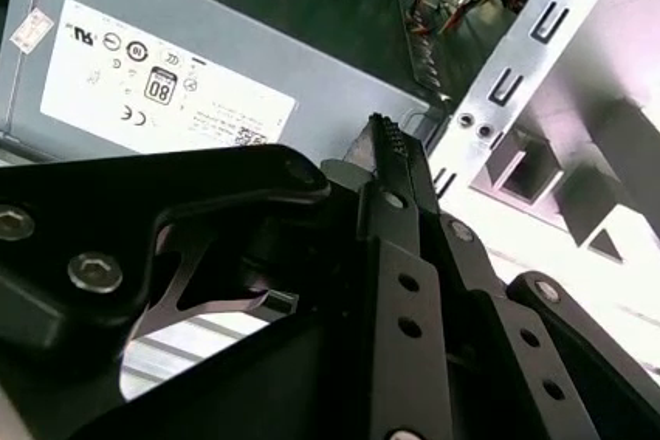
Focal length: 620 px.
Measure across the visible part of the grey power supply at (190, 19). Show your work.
True span: about 15.2 cm
Endpoints: (9, 19), (402, 21)
Span in pixels = sqrt((402 - 9)^2 + (21 - 19)^2) = 393 px
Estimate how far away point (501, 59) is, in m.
0.179
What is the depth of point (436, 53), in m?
0.251
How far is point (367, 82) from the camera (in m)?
0.199
